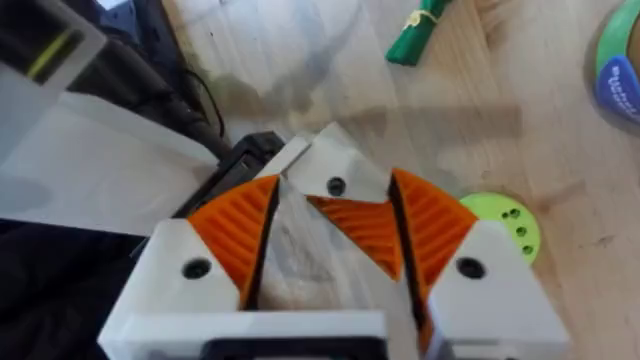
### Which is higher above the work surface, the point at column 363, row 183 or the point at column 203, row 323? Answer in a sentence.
The point at column 203, row 323 is higher.

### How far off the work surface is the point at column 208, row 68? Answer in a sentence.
Its height is 0.0 centimeters.

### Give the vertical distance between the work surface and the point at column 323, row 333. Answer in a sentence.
Its height is 30.9 centimeters.

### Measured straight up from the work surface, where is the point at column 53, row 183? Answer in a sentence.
It's 24.4 centimeters up.

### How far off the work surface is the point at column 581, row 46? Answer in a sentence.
It's 0.0 centimeters up.

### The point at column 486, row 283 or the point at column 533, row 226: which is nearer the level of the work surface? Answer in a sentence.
It's the point at column 533, row 226.

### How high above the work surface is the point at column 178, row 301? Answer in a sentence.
Its height is 30.5 centimeters.

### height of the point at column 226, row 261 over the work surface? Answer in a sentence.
Its height is 29.1 centimeters.

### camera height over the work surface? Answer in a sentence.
It's 37.4 centimeters up.

